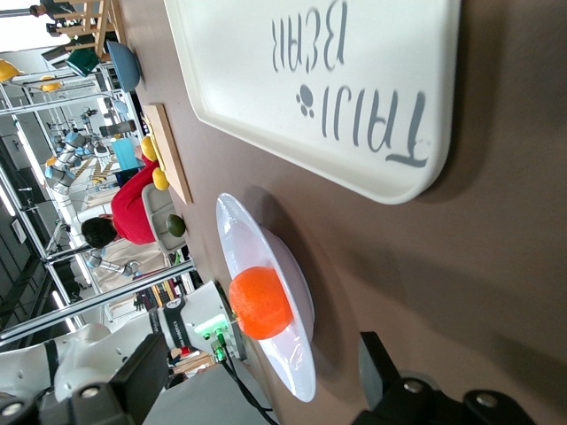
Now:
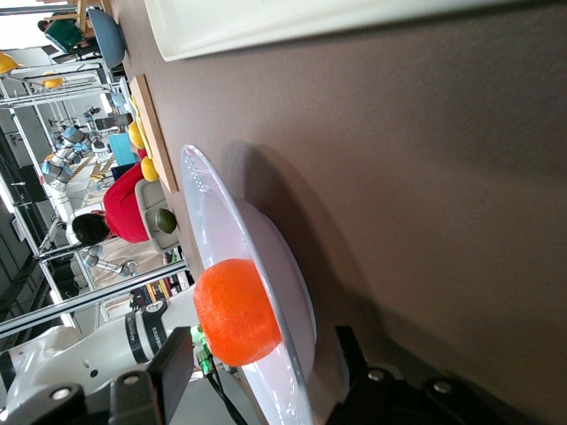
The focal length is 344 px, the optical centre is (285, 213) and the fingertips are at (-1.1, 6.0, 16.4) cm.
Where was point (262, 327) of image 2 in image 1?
[278, 312]
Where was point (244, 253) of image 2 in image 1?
[262, 262]
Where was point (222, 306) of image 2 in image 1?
[252, 299]
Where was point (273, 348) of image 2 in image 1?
[285, 326]
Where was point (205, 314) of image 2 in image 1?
[239, 305]
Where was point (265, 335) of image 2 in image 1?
[280, 317]
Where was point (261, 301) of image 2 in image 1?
[278, 295]
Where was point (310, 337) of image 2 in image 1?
[311, 319]
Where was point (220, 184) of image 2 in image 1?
[252, 220]
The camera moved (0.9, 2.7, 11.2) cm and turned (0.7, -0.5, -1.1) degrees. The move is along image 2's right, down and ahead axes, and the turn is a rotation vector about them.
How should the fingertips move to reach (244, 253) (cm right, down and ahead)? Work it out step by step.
Same point in image 1: (262, 262)
Lens distortion: small
Corrected for the turn = (262, 262) rotated by (-0.7, 0.5, 1.1) degrees = (264, 266)
Parallax in x = 264 - 244 = 20 px
Pixels from centre = 264 - 285 = -21 px
Depth = (focal length * move right - pixels from centre * move ahead) / parallax = (344 * 0.9 - (-21) * 11.2) / 20 = (309.6 - (-235.2)) / 20 = 544.8 / 20 = 27.2 cm
Right of the camera = (x - centre x) * depth / focal length = (244 - 285) * 27.2 / 344 = -3.2 cm
Down from the camera = (y - centre y) * depth / focal length = (253 - 213) * 27.2 / 344 = 3.2 cm
From the fingertips = (right, down, depth) - fingertips = (-3.2, 3.2, 27.2) - (-1.1, 6.0, 16.4) = (-2.1, -2.8, 10.8) cm
Between the fingers? no
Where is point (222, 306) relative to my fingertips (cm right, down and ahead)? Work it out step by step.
Same point in image 1: (252, 299)
Lens distortion: small
Corrected for the turn = (252, 299) rotated by (-0.7, 0.5, 1.1) degrees = (253, 303)
Parallax in x = 253 - 222 = 31 px
Pixels from centre = 253 - 285 = -32 px
Depth = (focal length * move right - pixels from centre * move ahead) / parallax = (344 * 0.9 - (-32) * 11.2) / 31 = (309.6 - (-358.4)) / 31 = 668 / 31 = 21.5 cm
Right of the camera = (x - centre x) * depth / focal length = (222 - 285) * 21.5 / 344 = -3.9 cm
Down from the camera = (y - centre y) * depth / focal length = (306 - 213) * 21.5 / 344 = 5.8 cm
From the fingertips = (right, down, depth) - fingertips = (-3.9, 5.8, 21.5) - (-1.1, 6.0, 16.4) = (-2.8, -0.2, 5.1) cm
Between the fingers? no
